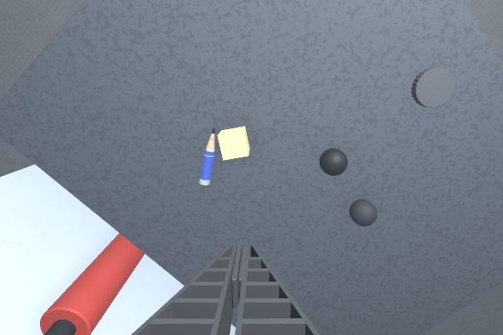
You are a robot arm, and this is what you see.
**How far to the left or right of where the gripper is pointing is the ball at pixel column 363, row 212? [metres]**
Right: 0.16m

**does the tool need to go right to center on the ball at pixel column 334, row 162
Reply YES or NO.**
YES

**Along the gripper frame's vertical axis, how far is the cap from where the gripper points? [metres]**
Up: 0.08m

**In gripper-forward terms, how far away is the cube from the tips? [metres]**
0.24m

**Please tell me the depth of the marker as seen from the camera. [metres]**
0.38m

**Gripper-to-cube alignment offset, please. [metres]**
Left: 0.03m and up: 0.00m

